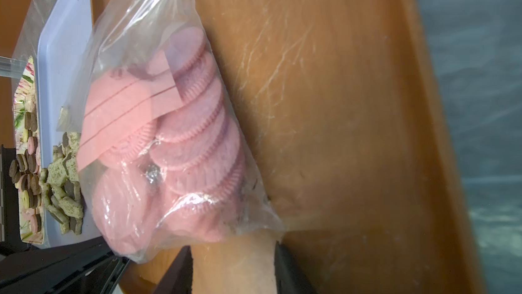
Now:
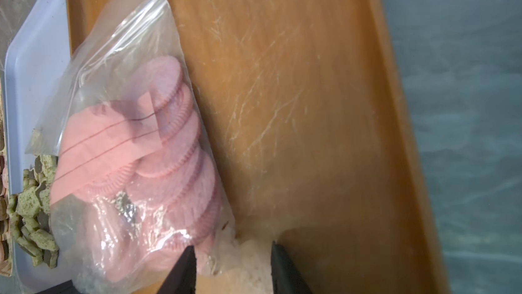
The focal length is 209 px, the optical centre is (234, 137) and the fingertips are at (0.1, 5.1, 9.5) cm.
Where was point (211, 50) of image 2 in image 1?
[220, 3]
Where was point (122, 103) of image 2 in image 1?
[138, 66]
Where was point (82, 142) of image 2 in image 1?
[100, 106]
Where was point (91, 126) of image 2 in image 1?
[108, 89]
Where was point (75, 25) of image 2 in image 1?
[96, 1]
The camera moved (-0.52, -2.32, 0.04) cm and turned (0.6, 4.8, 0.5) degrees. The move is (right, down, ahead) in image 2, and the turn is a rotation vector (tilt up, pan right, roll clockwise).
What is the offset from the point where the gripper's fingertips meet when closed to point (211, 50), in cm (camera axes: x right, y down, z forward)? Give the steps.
Same point in image 1: (220, 3)
Lens distortion: small, but non-square pixels can throw off triangulation
Estimated depth: about 11.8 cm
Right of the camera: about -1.3 cm
Down from the camera: about -4.6 cm
From the fingertips = (right, down, depth) - fingertips = (-1.3, -4.6, 11.8) - (0.1, 5.1, 9.5) = (-1.4, -9.7, 2.3) cm
Between the fingers? no
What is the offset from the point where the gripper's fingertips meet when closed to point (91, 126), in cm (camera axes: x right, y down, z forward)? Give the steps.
Same point in image 1: (108, 89)
Lens distortion: small, but non-square pixels can throw off triangulation
Estimated depth: about 11.0 cm
Right of the camera = (x - centre x) * depth / focal length = (91 - 234) * 11.0 / 209 = -7.5 cm
Down from the camera = (y - centre y) * depth / focal length = (126 - 137) * 11.0 / 209 = -0.6 cm
From the fingertips = (right, down, depth) - fingertips = (-7.5, -0.6, 11.0) - (0.1, 5.1, 9.5) = (-7.6, -5.7, 1.5) cm
Between the fingers? no
